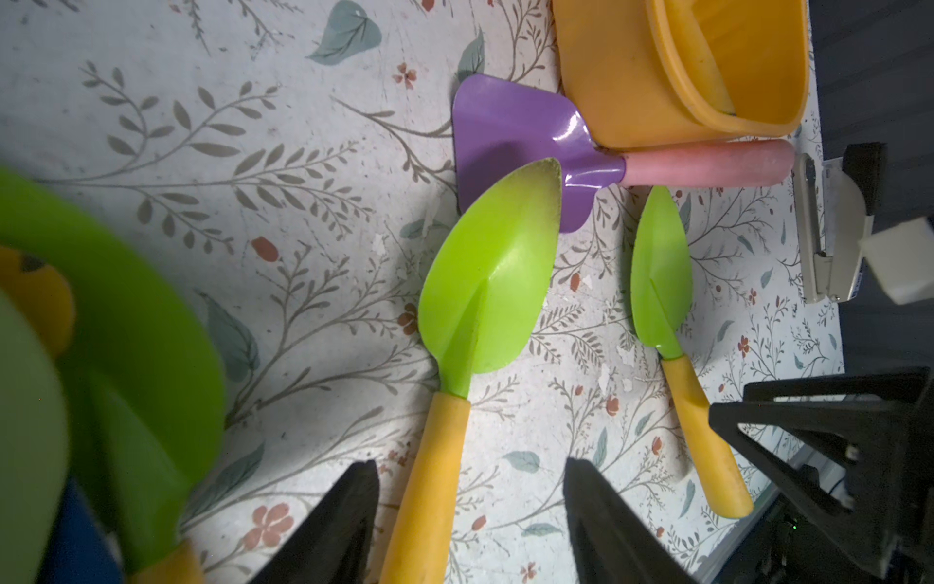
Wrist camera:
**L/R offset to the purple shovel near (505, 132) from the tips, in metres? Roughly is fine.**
Right by 0.02 m.

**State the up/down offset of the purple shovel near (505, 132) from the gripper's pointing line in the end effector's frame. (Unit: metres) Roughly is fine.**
Up by 0.08 m.

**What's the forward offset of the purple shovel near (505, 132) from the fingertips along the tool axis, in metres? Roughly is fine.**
Approximately 0.12 m.

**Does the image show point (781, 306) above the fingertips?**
Yes.

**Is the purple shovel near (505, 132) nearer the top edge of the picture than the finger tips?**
Yes.

